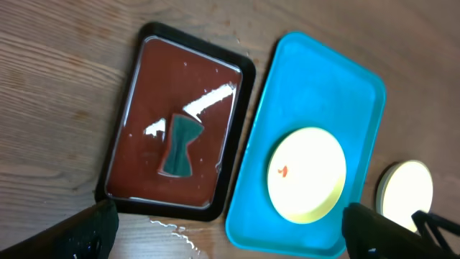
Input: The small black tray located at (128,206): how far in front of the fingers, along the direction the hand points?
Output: 193 millimetres
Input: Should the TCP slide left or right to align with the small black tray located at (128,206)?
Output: Left
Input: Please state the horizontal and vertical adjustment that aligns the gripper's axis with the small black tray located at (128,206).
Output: Left: 154 millimetres / down: 185 millimetres
